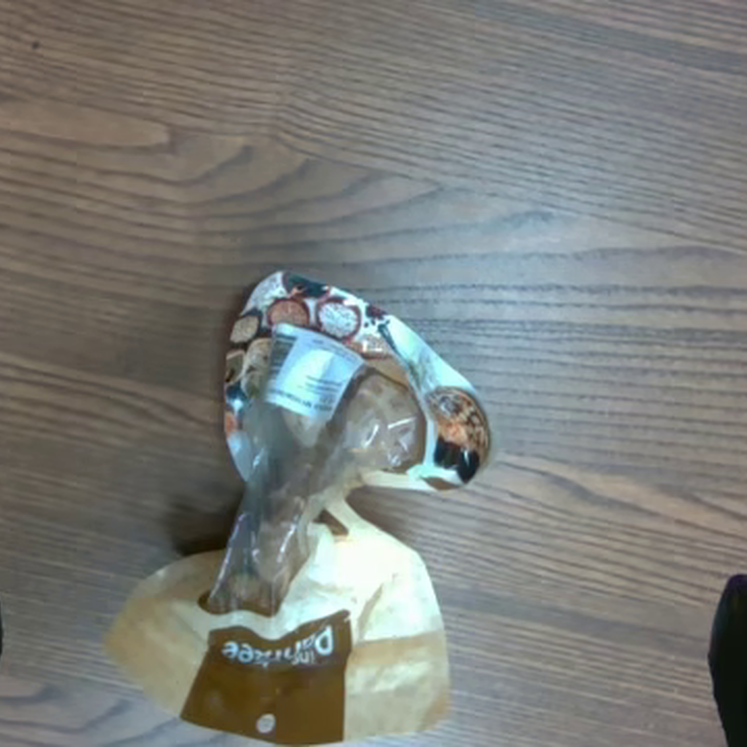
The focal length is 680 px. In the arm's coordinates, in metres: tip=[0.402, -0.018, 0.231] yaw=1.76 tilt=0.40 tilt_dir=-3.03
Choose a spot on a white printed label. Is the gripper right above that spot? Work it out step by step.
White printed label: at (312, 366)
Going straight down, the gripper lands at: (328, 430)
Offset right in the picture: about -0.007 m
Offset up in the picture: about 0.026 m
Picture right, in the arm's axes = (cos(yaw), sin(yaw)) = (cos(1.76), sin(1.76)) = (-0.188, 0.982)
Picture up, in the arm's axes = (-sin(yaw), cos(yaw)) = (-0.982, -0.188)
Move = offset right * picture right + offset up * picture up = -0.007 * (-0.188, 0.982) + 0.026 * (-0.982, -0.188) = (-0.024, -0.012) m
New position = tip + move = (0.402, -0.018) + (-0.024, -0.012) = (0.378, -0.030) m
Length of the move = sqrt((-0.024)^2 + (-0.012)^2) = 0.027 m
Lined up (within 0.02 m)? 0.027 >= 0.02, so no
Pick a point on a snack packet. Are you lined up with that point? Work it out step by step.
Snack packet: at (274, 635)
Going straight down, the gripper lands at: (328, 430)
Offset right in the picture: about -0.022 m
Offset up in the picture: about -0.089 m
Picture right, in the arm's axes = (cos(yaw), sin(yaw)) = (cos(1.76), sin(1.76)) = (-0.188, 0.982)
Picture up, in the arm's axes = (-sin(yaw), cos(yaw)) = (-0.982, -0.188)
Move = offset right * picture right + offset up * picture up = -0.022 * (-0.188, 0.982) + (-0.089) * (-0.982, -0.188) = (0.092, -0.005) m
New position = tip + move = (0.402, -0.018) + (0.092, -0.005) = (0.494, -0.023) m
Length of the move = sqrt(0.092^2 + (-0.005)^2) = 0.092 m
Lined up (within 0.02 m)? 0.092 >= 0.02, so no
